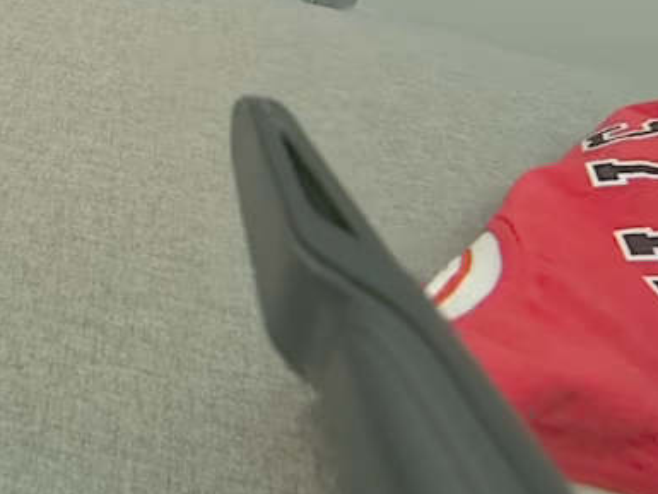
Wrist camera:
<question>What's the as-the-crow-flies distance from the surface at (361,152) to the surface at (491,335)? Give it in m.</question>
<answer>It comes to 0.129 meters.</answer>
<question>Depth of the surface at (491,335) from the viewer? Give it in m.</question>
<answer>Looks like 0.242 meters.</answer>
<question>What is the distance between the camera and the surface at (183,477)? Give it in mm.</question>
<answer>Approximately 225 millimeters.</answer>
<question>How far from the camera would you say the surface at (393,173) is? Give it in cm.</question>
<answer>I'd say 35.4 centimeters.</answer>
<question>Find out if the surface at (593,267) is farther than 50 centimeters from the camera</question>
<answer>nope</answer>
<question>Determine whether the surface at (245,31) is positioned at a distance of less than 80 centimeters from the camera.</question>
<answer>yep</answer>
